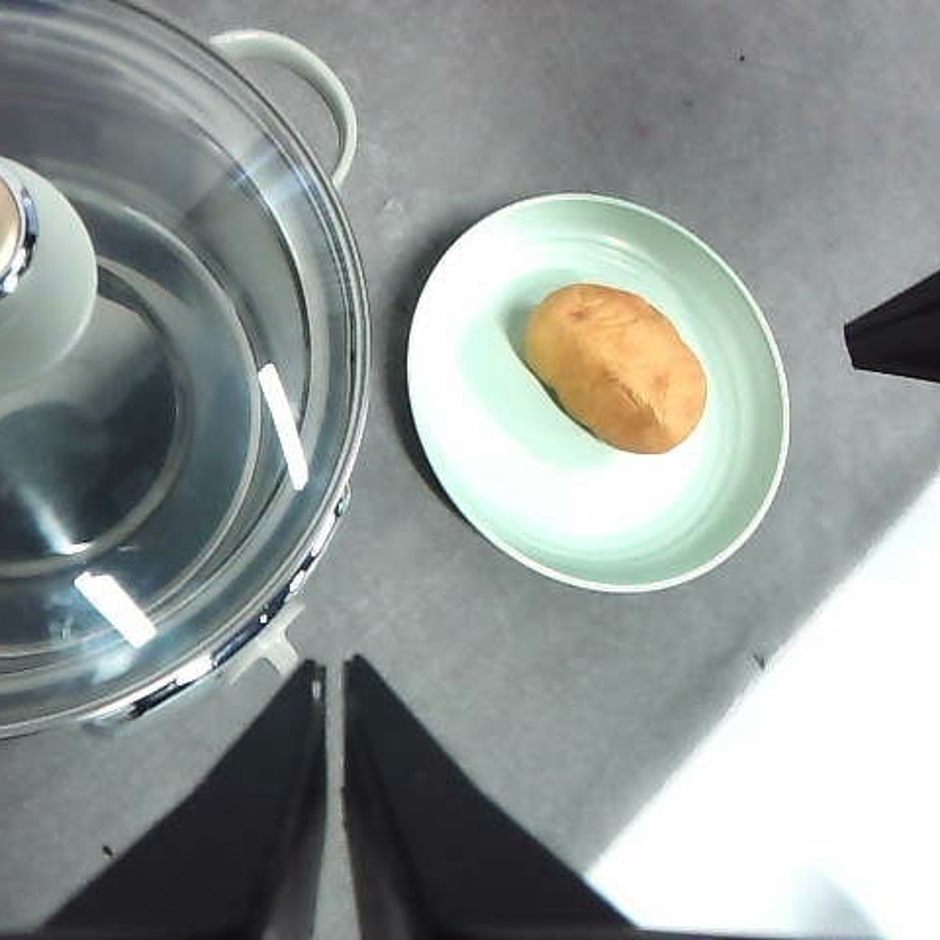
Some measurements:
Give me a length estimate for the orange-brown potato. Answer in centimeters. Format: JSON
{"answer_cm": 9.5}

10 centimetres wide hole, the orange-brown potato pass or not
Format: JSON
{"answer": true}

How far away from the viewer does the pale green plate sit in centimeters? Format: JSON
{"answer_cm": 44.8}

